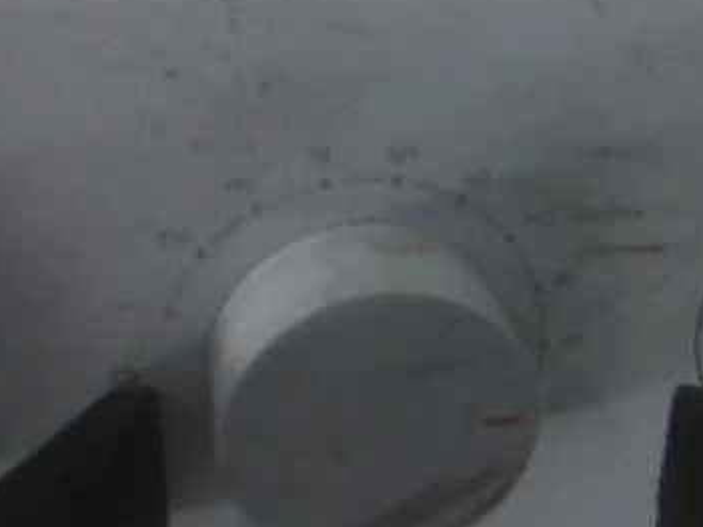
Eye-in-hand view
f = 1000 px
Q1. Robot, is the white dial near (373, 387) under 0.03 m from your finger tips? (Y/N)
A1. Y.

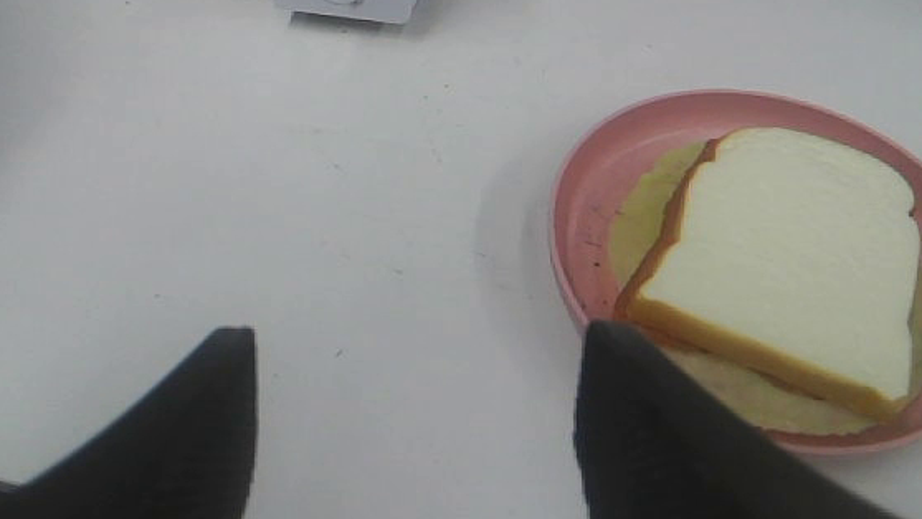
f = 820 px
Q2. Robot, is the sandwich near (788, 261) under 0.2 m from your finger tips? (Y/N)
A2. N.

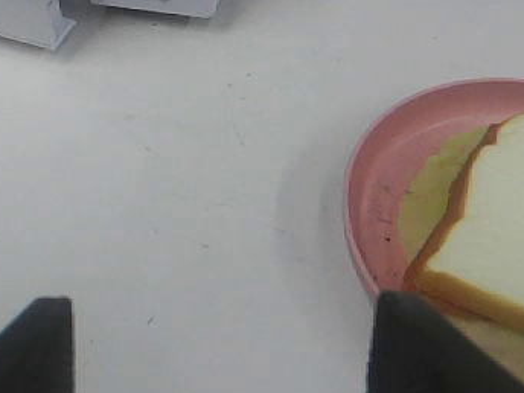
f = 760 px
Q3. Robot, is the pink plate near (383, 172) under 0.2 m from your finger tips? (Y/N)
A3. N.

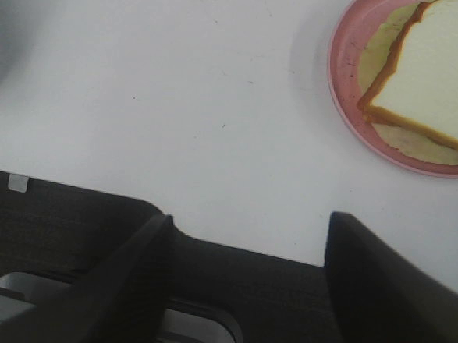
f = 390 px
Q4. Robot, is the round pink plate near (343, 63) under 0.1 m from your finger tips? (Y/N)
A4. N.

